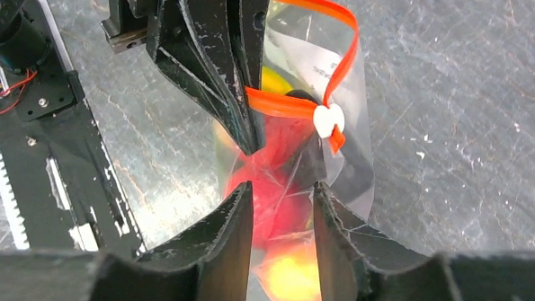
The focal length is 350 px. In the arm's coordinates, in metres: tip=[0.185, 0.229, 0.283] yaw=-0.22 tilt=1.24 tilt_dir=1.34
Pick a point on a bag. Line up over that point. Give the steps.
Bag: at (310, 105)
Going straight down, the gripper lands at: (278, 242)
Offset right in the image ≈ 0.015 m
Offset up in the image ≈ 0.049 m
Image right, in the arm's axes = (cos(yaw), sin(yaw)) = (cos(-0.22), sin(-0.22)) = (0.976, -0.218)
Image up, in the arm's axes = (-sin(yaw), cos(yaw)) = (0.218, 0.976)
Move = offset right × image right + offset up × image up = 0.015 × (0.976, -0.218) + 0.049 × (0.218, 0.976) = (0.025, 0.045) m
Goal = tip + move = (0.185, 0.229) + (0.025, 0.045) = (0.210, 0.274) m
Distance to move = √(0.025² + 0.045²) = 0.051 m
Already lined up (within 0.02 m)? 0.051 ≥ 0.02, so no
